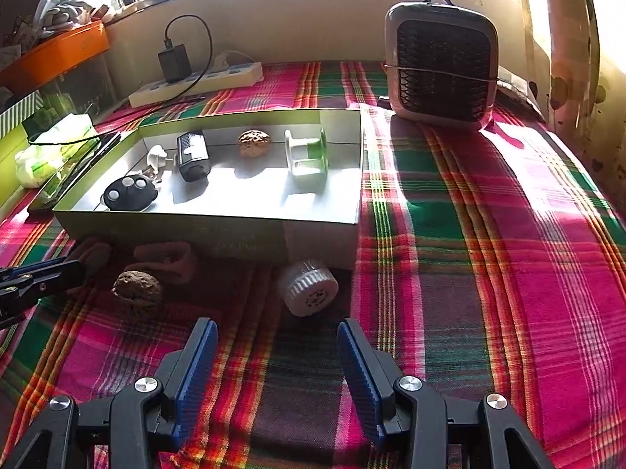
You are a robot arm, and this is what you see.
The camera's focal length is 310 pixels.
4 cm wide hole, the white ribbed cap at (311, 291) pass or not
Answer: Yes.
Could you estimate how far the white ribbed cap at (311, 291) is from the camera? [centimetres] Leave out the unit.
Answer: 14.3
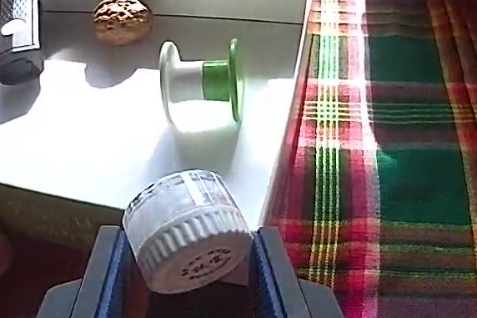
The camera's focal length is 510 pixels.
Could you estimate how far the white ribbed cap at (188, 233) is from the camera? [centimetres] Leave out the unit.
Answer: 10.8
